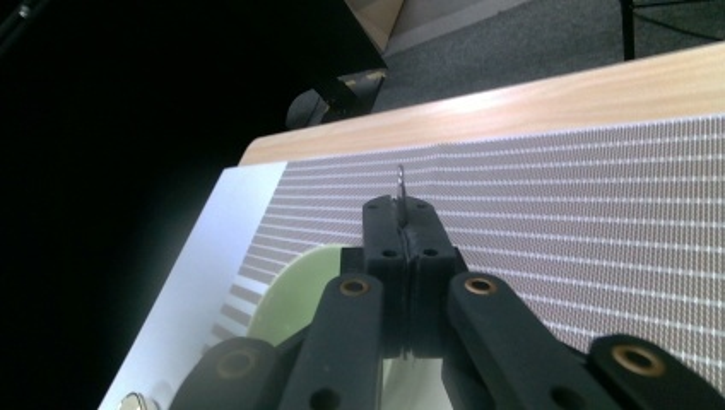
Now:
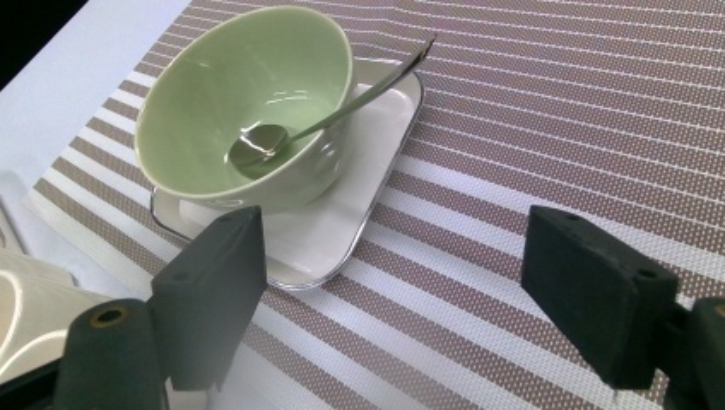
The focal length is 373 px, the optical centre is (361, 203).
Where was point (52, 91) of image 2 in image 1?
[185, 300]
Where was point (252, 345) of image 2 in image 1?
out of view
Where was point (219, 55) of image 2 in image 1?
[291, 289]
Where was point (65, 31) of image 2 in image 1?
[190, 242]
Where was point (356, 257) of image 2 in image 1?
out of view
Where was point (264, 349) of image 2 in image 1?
out of view
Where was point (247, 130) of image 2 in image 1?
hidden
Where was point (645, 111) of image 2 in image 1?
out of view
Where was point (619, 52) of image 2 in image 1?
[680, 195]
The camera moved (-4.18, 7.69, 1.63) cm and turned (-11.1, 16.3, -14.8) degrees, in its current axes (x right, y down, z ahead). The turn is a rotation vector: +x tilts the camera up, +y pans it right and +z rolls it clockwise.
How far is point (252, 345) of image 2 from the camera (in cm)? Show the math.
Same point in image 1: out of view, so can't triangulate
Estimated depth ≈ 19.6 cm
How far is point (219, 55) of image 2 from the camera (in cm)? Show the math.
Same point in image 1: (291, 289)
Lens distortion: small
Corrected for the turn = (291, 289) rotated by (11.1, -16.3, 14.8) degrees = (163, 184)
Disparity in y = 184 − 55 = 129 px
Pixels from centre = 184 − 203 = -19 px
Depth = (focal length × move down − pixels from centre × move ahead) ÷ disparity = (373 × 7.69 − (-19) × 1.63) ÷ 129 = (2868.37 − (-30.97)) ÷ 129 = 2899.34 ÷ 129 = 22.5 cm
